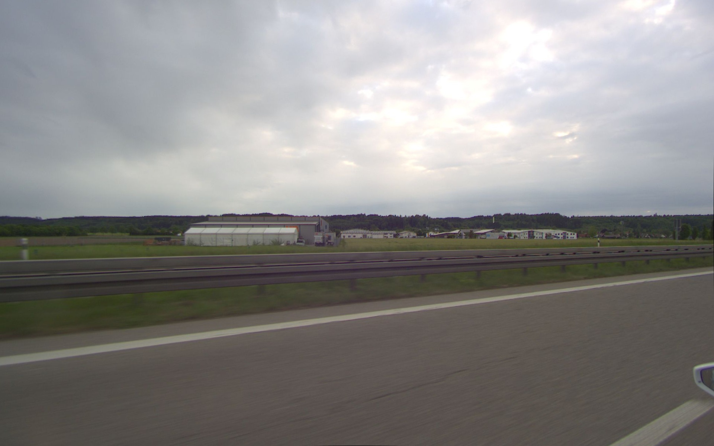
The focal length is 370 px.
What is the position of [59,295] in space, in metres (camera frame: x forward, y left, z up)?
(5.18, 4.25, -0.95)

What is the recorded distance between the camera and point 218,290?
24.4 ft

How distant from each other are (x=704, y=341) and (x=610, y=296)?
11.2 ft

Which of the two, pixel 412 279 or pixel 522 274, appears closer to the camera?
pixel 412 279

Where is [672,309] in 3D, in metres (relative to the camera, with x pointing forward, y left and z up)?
(6.99, -5.97, -1.54)

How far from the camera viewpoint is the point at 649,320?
6066mm

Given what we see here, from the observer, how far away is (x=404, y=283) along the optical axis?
856 cm

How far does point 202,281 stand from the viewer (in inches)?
243

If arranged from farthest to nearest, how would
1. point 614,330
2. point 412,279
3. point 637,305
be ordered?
point 412,279 > point 637,305 > point 614,330

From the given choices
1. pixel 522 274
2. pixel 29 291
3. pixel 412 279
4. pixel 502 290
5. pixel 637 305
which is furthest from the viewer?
pixel 522 274

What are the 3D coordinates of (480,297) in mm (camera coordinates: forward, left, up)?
(7803, -2573, -1480)

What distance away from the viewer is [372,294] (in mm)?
7683

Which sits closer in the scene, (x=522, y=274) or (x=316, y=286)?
(x=316, y=286)

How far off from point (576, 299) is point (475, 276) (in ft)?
8.38

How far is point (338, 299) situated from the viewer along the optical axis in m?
7.04

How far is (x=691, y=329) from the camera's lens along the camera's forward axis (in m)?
5.66

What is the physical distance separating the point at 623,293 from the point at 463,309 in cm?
480

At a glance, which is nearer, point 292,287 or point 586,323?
point 586,323

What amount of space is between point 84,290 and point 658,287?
506 inches

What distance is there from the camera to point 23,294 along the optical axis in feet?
16.2

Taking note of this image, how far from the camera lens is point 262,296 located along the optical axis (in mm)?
6945

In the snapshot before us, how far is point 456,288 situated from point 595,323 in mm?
3064

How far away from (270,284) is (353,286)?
198 cm
